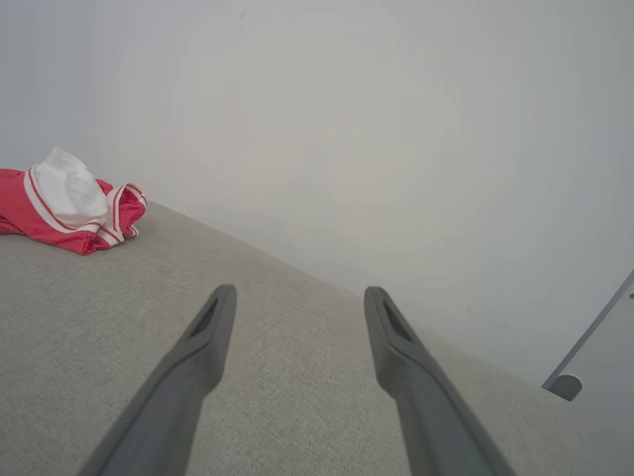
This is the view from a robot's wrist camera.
From this vantage point, how far off is the point at (472, 63)?
A: 23.9 cm
B: 97.5 cm
C: 48.2 cm
D: 196.9 cm
C
From the camera, how far is the point at (590, 209)?
A: 72.9 cm
B: 48.1 cm
B
Need the farther of the point at (4, 311) and the point at (628, 135) from the camera.
A: the point at (628, 135)
B: the point at (4, 311)
A
How far does the point at (358, 392) lie from the point of view of this shot?
A: 29.0 cm
B: 57.8 cm
C: 40.9 cm
D: 20.6 cm
A
Can you tell how far the point at (242, 317) is from the camera?
A: 8.7 cm
B: 17.2 cm
C: 34.1 cm
D: 4.4 cm
C
Tell me the distance between the camera and the point at (588, 190).
A: 28.9 cm
B: 47.4 cm
B
